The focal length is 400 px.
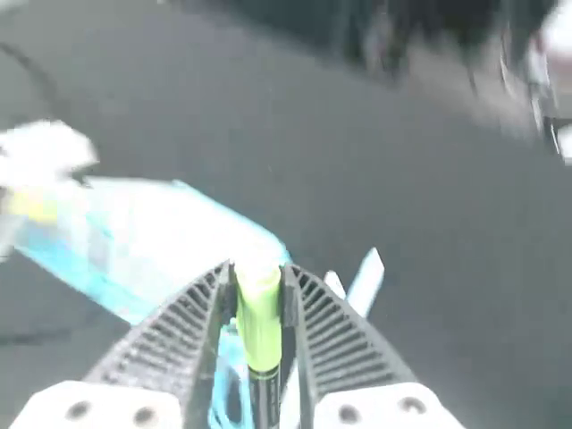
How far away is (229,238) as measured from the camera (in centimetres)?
38.3

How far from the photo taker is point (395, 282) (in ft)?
1.20

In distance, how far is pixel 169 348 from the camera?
9.1 cm

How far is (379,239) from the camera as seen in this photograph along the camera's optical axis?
38.8 centimetres

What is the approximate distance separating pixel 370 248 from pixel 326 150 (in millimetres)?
122

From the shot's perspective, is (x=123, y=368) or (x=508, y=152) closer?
(x=123, y=368)

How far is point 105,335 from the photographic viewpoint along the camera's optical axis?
0.34 meters

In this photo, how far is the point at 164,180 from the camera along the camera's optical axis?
0.42 metres

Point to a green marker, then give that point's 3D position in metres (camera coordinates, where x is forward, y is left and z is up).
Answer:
(259, 327), at (0.129, 0.011, -0.036)

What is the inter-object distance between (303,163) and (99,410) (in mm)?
372

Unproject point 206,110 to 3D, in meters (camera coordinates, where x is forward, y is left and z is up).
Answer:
(0.462, 0.101, 0.120)

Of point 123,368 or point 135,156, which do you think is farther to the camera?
point 135,156

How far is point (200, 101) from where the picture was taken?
0.47 m

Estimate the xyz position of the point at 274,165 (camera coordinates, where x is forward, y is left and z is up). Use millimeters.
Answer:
(428, 20, 52)

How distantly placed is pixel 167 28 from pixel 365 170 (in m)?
0.33

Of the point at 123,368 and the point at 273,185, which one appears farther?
the point at 273,185

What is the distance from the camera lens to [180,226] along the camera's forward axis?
0.39m

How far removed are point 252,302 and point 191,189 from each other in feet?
1.00
